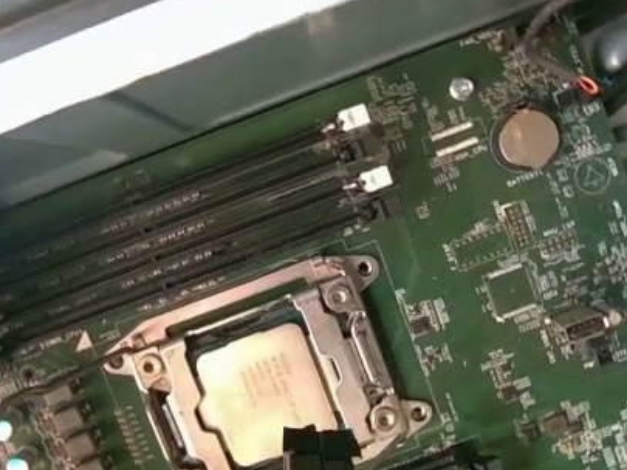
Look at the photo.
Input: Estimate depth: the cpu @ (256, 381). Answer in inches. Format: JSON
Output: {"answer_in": 8.4}
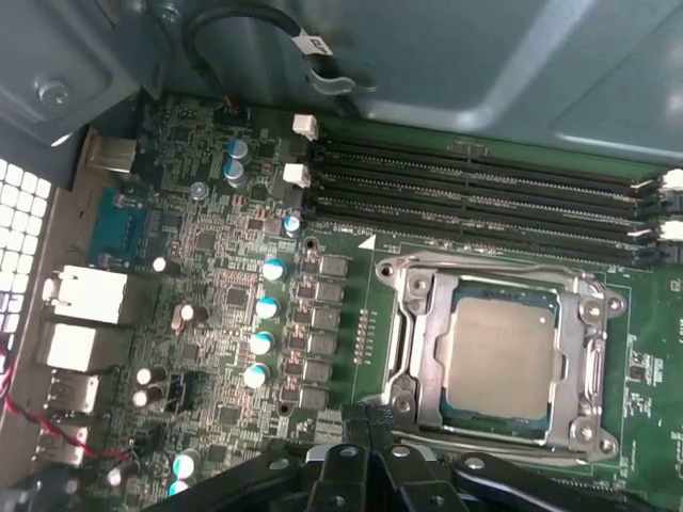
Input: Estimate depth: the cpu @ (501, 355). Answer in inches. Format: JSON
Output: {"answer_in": 6.4}
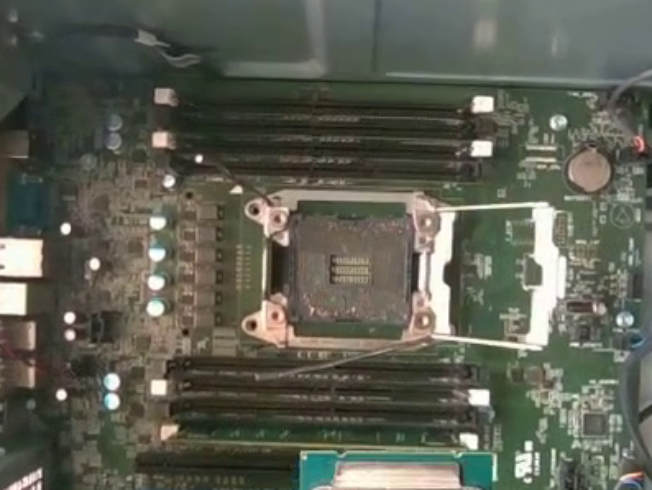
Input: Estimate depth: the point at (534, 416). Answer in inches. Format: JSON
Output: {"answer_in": 12.2}
